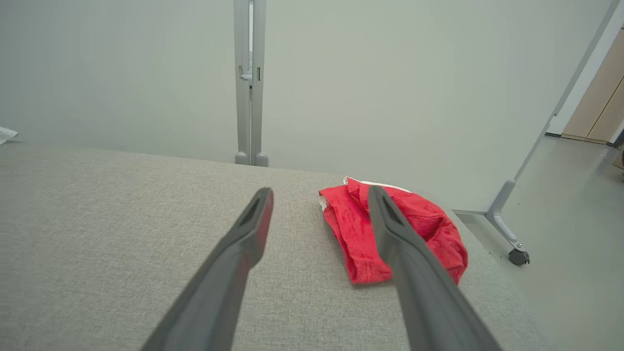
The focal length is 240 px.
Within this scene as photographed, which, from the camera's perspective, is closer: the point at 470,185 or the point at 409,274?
the point at 409,274

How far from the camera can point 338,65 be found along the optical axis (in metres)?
0.641

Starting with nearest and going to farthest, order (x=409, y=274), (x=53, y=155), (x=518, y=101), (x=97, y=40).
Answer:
(x=409, y=274) → (x=53, y=155) → (x=97, y=40) → (x=518, y=101)

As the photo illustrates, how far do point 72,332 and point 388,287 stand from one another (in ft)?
0.924

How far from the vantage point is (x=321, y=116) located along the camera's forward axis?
27.89 inches

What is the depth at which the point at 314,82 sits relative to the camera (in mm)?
658

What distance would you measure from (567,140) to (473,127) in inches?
118.32

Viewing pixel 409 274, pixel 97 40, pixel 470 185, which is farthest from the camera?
pixel 470 185

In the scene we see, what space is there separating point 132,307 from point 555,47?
3.612 feet

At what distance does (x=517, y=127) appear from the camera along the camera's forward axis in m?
0.783

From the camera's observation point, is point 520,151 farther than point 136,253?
Yes

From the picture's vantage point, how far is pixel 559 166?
1.801 meters

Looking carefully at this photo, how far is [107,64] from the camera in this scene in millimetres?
589

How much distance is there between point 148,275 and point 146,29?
2.003 feet

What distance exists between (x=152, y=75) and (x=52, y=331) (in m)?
0.620

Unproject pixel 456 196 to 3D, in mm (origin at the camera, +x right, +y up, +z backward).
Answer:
(567, -79, -915)

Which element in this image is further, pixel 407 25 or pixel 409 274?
pixel 407 25

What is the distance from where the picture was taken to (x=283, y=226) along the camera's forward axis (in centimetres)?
30.6

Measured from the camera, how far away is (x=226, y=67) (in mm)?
617

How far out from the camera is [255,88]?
65.1 cm

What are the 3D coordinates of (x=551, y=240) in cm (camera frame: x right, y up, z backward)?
(104.1, -27.9, -98.3)

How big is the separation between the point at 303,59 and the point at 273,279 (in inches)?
22.25

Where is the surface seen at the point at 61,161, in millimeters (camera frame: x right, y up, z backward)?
(-401, 23, -368)
